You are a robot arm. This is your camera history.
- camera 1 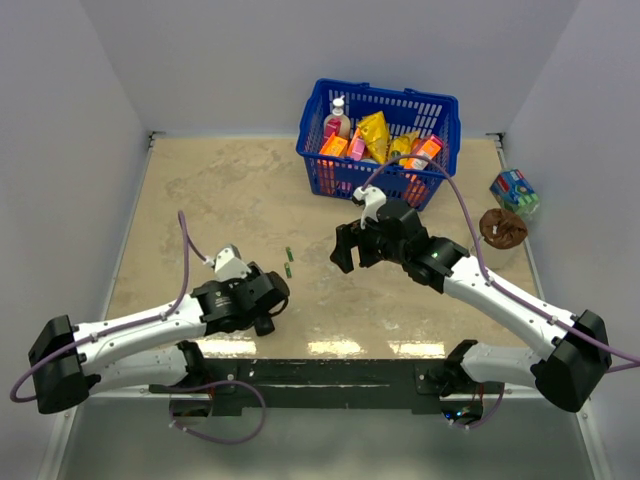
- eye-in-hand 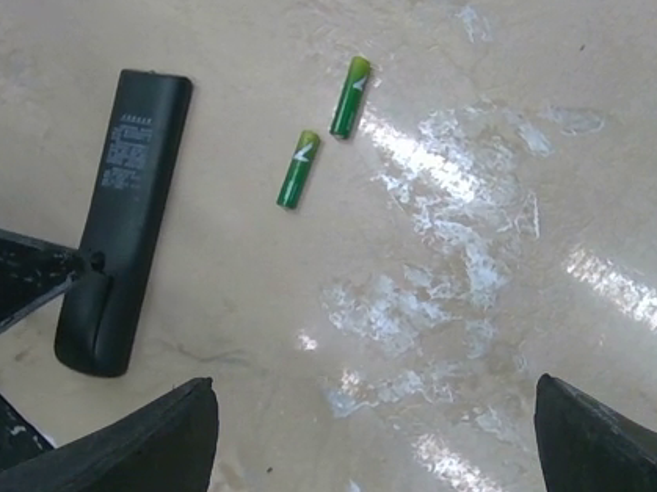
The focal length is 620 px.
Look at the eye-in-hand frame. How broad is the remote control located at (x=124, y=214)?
roughly 4.3 centimetres
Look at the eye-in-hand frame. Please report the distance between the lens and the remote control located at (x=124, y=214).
roughly 35.8 centimetres
